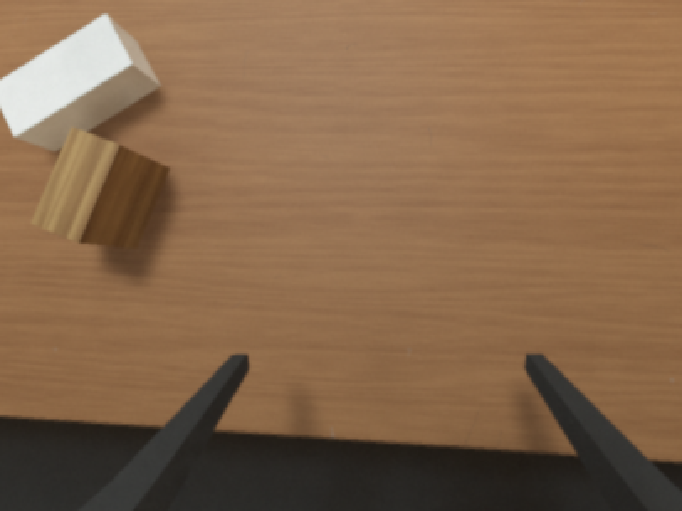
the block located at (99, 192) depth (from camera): 16.0 cm
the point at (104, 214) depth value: 16.7 cm
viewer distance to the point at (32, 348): 20.1 cm
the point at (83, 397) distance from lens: 19.4 cm
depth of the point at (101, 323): 19.5 cm
